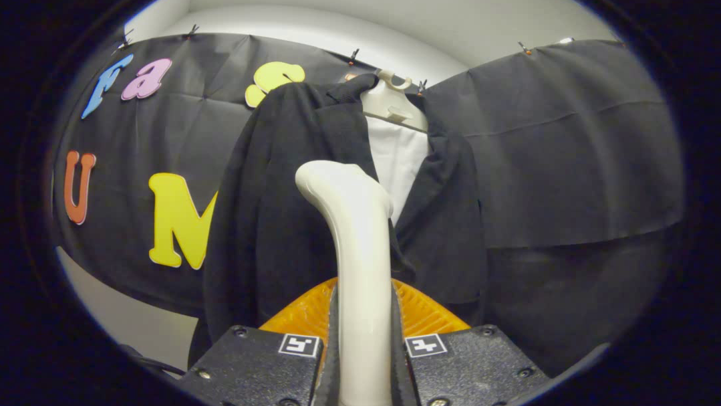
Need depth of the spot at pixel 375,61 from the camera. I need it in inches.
31.9 in
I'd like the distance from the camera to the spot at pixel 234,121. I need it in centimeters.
52.6 cm
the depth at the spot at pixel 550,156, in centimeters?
37.6 cm
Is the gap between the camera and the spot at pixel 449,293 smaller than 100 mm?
nope
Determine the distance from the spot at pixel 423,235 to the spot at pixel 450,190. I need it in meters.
0.095 m
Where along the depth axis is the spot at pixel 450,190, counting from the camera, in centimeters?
30.4 cm
